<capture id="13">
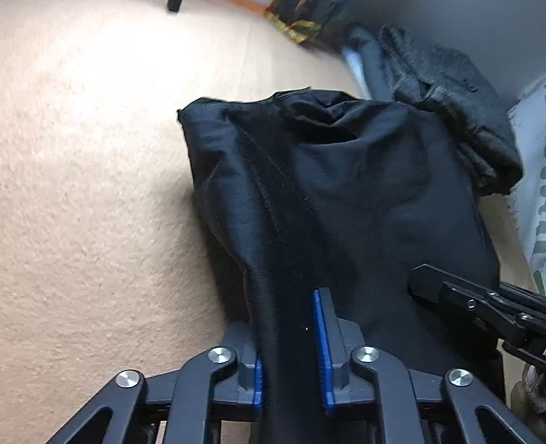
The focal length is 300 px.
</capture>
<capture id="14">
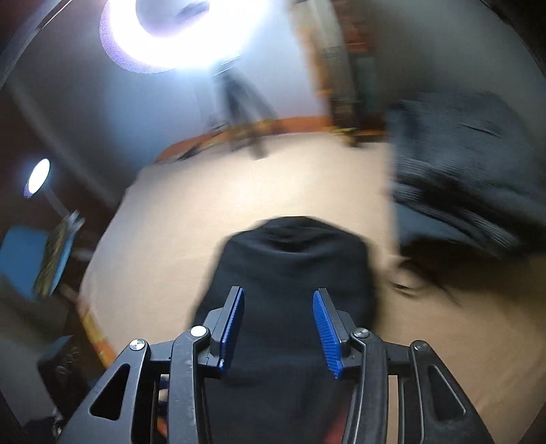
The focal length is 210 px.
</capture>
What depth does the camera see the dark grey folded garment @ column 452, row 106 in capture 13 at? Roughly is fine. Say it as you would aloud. two hundred forty-two millimetres
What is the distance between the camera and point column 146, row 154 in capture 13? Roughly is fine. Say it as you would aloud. one hundred sixty-one millimetres
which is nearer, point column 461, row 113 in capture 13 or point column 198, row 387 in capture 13 point column 198, row 387 in capture 13
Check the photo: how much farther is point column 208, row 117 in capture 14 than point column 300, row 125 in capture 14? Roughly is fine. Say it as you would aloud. eighty-eight millimetres
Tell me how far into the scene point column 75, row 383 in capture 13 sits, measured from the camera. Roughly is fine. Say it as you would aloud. eighty-nine millimetres
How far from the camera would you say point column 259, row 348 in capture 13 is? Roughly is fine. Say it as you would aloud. eighty-eight millimetres
